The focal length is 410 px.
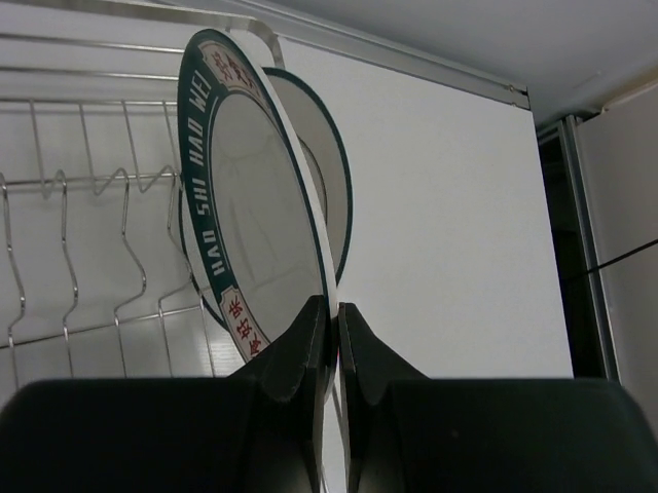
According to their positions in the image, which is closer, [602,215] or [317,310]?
[317,310]

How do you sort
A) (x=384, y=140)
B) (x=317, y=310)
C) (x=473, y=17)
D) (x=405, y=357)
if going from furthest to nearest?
(x=473, y=17), (x=384, y=140), (x=405, y=357), (x=317, y=310)

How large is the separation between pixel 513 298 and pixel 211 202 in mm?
420

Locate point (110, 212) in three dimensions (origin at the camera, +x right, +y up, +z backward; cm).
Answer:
(-18.0, 3.2, -32.1)

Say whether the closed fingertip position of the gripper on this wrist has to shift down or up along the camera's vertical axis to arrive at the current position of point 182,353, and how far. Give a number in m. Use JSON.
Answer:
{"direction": "down", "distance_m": 0.061}

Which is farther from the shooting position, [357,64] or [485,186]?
[485,186]

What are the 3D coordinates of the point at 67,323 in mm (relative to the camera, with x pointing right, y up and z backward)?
(-197, -52, -293)

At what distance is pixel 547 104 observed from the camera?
0.737 meters

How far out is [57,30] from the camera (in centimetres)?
33.0

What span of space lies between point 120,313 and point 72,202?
0.094 metres

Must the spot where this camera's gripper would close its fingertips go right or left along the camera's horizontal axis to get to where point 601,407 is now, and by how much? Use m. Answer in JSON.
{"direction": "right", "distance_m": 0.024}

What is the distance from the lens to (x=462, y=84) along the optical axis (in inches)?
21.84

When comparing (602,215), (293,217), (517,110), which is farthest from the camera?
(602,215)

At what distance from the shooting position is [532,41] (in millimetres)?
556

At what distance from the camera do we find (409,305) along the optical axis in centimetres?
43.4

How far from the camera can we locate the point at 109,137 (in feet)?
1.087

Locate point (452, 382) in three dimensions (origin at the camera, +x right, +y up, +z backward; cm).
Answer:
(1.0, -1.1, -3.4)

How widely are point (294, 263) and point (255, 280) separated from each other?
0.038m

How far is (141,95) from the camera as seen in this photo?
0.350 meters

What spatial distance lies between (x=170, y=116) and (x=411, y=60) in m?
0.318

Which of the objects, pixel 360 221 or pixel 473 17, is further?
pixel 473 17

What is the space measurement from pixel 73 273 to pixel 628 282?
0.789 m

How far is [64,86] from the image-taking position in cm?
32.4

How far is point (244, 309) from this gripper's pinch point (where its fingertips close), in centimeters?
8.4

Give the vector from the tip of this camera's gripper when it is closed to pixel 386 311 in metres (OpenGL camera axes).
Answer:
(0.054, -0.041, -0.269)

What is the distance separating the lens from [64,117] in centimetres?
31.9

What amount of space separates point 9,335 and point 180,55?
27.4 centimetres
